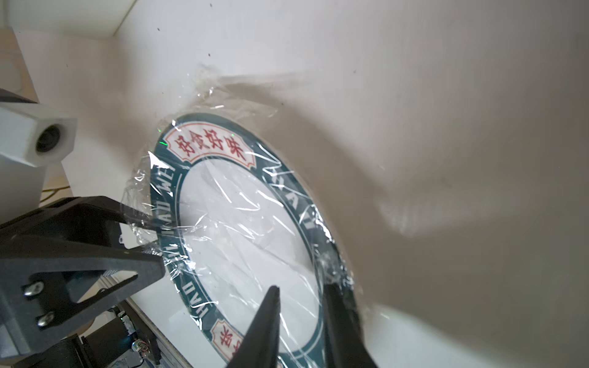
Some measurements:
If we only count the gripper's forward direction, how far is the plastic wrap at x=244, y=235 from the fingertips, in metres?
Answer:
It's 0.035 metres.
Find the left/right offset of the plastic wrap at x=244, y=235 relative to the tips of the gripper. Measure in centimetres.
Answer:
It's 3.3 centimetres to the left.
